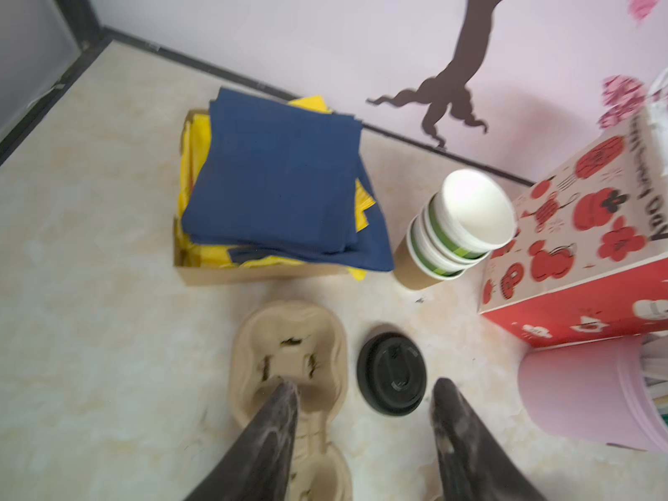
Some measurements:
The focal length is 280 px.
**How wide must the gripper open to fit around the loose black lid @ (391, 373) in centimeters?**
approximately 8.6 cm

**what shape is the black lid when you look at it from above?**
round

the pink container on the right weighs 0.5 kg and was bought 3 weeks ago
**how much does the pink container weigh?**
0.5 kg

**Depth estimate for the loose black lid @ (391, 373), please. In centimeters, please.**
approximately 33.0 cm

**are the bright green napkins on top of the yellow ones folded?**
the napkins on top of the yellow ones are actually navy blue, not bright green, and they do look folded.

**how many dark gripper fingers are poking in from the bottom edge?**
two

